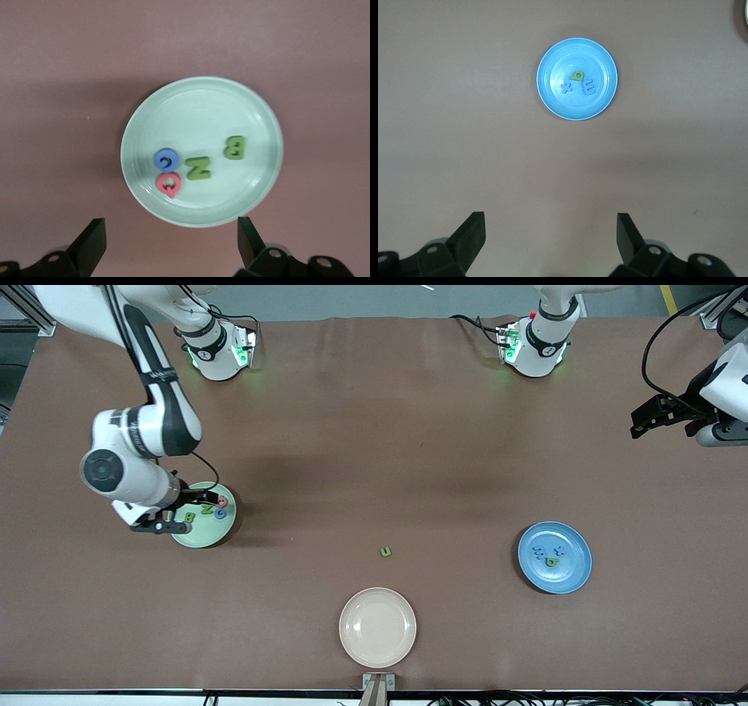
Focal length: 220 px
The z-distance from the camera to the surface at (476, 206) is 64.6 cm.
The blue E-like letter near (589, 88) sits 56.7 cm from the camera.
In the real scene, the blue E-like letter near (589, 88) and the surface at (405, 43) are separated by 48.7 cm, point to point.
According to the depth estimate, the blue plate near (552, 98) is 57.1 cm from the camera.
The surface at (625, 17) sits 54.3 cm from the camera.
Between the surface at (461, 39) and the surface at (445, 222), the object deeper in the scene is the surface at (445, 222).
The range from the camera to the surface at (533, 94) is 58.4 cm.
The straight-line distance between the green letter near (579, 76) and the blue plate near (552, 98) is 8.8 cm.
